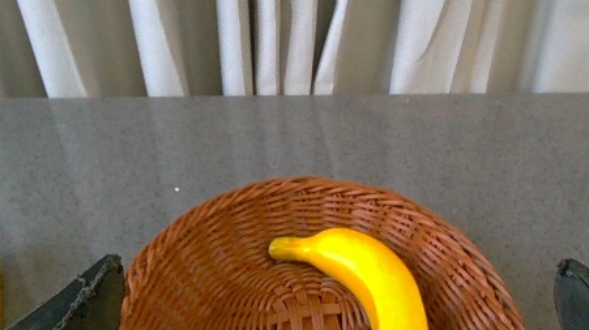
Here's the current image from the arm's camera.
Assume the yellow banana at (353, 257) stays where it is. Does the gripper need to move right to align with it? Write 1 for yes and 0 for no.
1
Is the gripper's fingertip position past the yellow banana at (353, 257) after moving 7.7 cm forward? Write 1 for yes and 0 for no.
0
